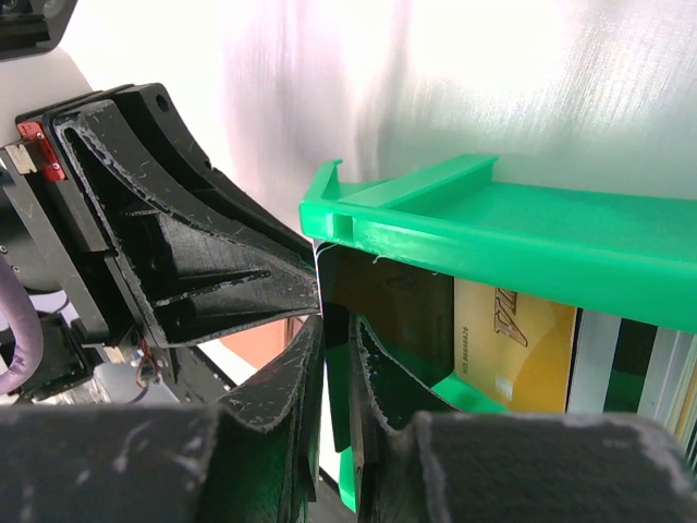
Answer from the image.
Distance of point (485, 326) relative to point (355, 209), in millimetres? -> 100 millimeters
Of point (679, 320) and point (485, 326), which is a longer way from the camera? -> Point (485, 326)
From where the camera is, is point (230, 72) the more distant one compared to point (595, 454)? Return a boolean. -> True
Depth to point (367, 257), please. Give it in millimetres. -> 148 millimeters
Under 90 millimeters from the camera, point (315, 156)? Return a boolean. -> False
